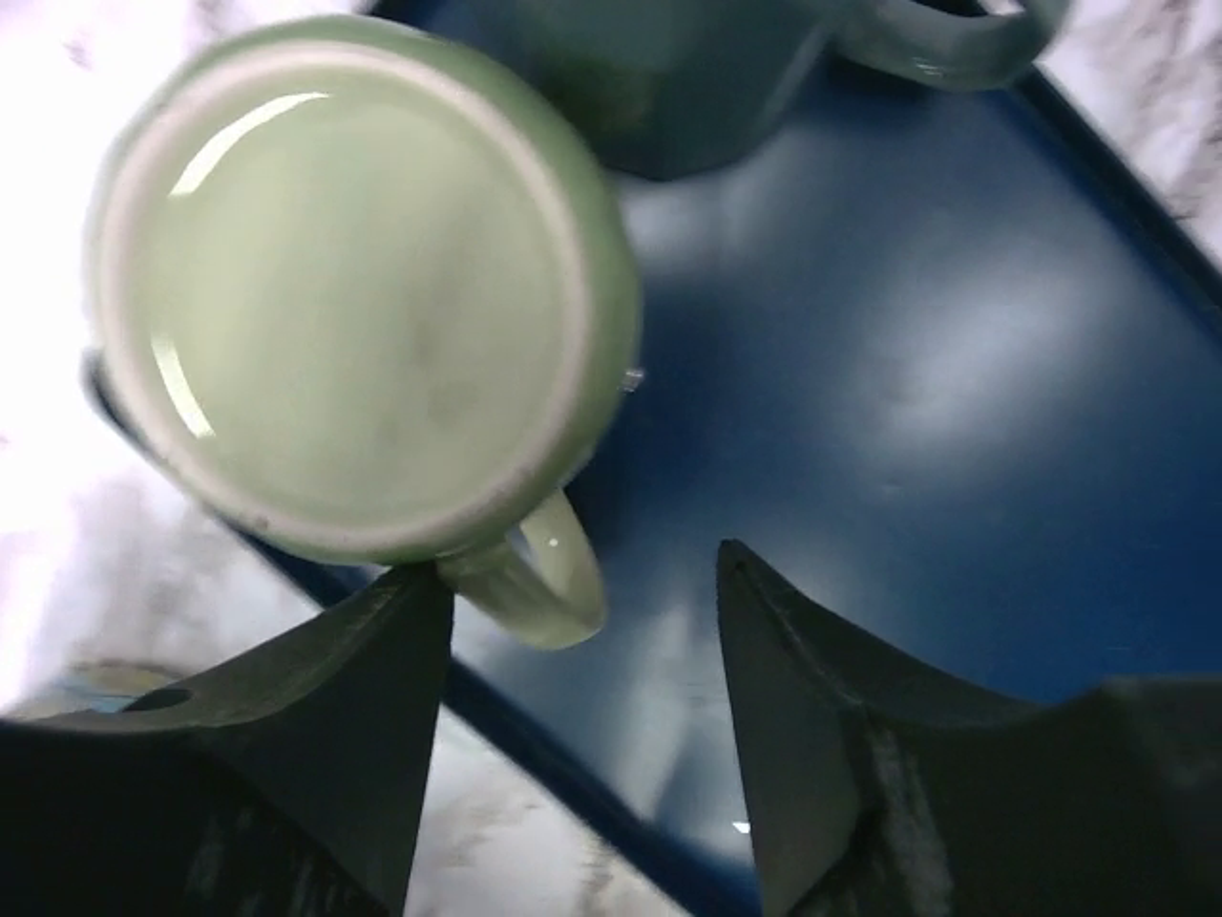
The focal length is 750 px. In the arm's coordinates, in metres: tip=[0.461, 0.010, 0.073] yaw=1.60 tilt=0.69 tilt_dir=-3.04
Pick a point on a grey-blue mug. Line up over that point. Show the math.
Grey-blue mug: pixel (673, 86)
Going straight down, the gripper lands at: (605, 499)
Gap right in the picture ≈ 0.016 m
Gap up in the picture ≈ 0.080 m
Picture right, in the arm's axes = (cos(yaw), sin(yaw)) = (cos(1.60), sin(1.60)) = (-0.029, 1.000)
Picture up, in the arm's axes = (-sin(yaw), cos(yaw)) = (-1.000, -0.029)
Move = gap right × picture right + gap up × picture up = 0.016 × (-0.029, 1.000) + 0.080 × (-1.000, -0.029) = (-0.080, 0.014) m
New position = tip + move = (0.461, 0.010) + (-0.080, 0.014) = (0.381, 0.024) m
Distance to move = √((-0.080)² + 0.014²) = 0.081 m
Lined up before moving (within 0.02 m)? 0.081 ≥ 0.02, so no
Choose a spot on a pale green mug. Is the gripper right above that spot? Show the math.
Pale green mug: pixel (363, 281)
Going straight down, the gripper lands at: (605, 499)
Gap right in the picture ≈ -0.026 m
Gap up in the picture ≈ 0.052 m
Picture right, in the arm's axes = (cos(yaw), sin(yaw)) = (cos(1.60), sin(1.60)) = (-0.029, 1.000)
Picture up, in the arm's axes = (-sin(yaw), cos(yaw)) = (-1.000, -0.029)
Move = gap right × picture right + gap up × picture up = -0.026 × (-0.029, 1.000) + 0.052 × (-1.000, -0.029) = (-0.051, -0.028) m
New position = tip + move = (0.461, 0.010) + (-0.051, -0.028) = (0.410, -0.018) m
Distance to move = √((-0.051)² + (-0.028)²) = 0.058 m
Lined up (within 0.02 m)? 0.058 ≥ 0.02, so no
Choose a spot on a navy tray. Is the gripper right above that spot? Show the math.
Navy tray: pixel (930, 362)
Going straight down, the gripper lands at: (605, 499)
Gap right in the picture ≈ 0.084 m
Gap up in the picture ≈ 0.036 m
Picture right, in the arm's axes = (cos(yaw), sin(yaw)) = (cos(1.60), sin(1.60)) = (-0.029, 1.000)
Picture up, in the arm's axes = (-sin(yaw), cos(yaw)) = (-1.000, -0.029)
Move = gap right × picture right + gap up × picture up = 0.084 × (-0.029, 1.000) + 0.036 × (-1.000, -0.029) = (-0.038, 0.083) m
New position = tip + move = (0.461, 0.010) + (-0.038, 0.083) = (0.423, 0.093) m
Distance to move = √((-0.038)² + 0.083²) = 0.091 m
Lined up (within 0.02 m)? 0.091 ≥ 0.02, so no
